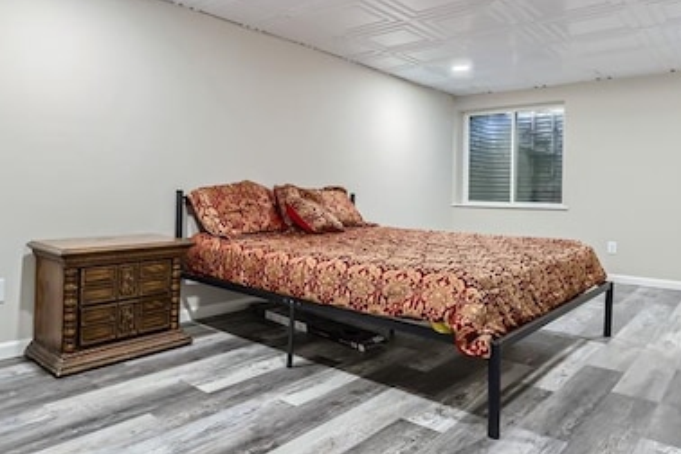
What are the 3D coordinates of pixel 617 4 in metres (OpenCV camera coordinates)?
(1.85, -1.53, 3.65)

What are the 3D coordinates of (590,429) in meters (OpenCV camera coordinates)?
(1.04, 0.85, 2.41)

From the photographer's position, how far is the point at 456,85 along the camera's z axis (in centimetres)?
638

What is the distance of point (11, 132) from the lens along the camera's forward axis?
2.68 meters

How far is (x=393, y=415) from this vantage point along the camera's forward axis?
2419 millimetres

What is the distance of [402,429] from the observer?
7.50 feet

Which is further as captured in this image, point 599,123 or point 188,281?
point 599,123

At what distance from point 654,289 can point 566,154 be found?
171 centimetres

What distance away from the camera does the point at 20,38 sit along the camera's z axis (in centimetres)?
266

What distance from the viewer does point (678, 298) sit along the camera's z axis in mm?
5278

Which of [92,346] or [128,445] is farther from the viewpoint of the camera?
[92,346]

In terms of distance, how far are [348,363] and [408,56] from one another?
320cm

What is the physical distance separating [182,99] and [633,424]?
3.22 metres

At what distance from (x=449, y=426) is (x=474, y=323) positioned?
472 mm

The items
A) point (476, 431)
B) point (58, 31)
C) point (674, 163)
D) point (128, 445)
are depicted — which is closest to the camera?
point (128, 445)

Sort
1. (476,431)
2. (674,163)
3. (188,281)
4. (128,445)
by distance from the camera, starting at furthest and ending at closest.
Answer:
(674,163), (188,281), (476,431), (128,445)

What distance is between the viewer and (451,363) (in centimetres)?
316

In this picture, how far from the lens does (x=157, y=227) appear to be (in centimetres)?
354

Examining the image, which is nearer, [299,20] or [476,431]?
[476,431]

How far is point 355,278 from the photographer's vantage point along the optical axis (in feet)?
8.82

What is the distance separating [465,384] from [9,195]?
2.73 metres

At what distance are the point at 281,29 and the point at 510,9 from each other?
5.73 feet

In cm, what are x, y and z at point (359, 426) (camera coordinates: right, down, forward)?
(6, 85, 229)
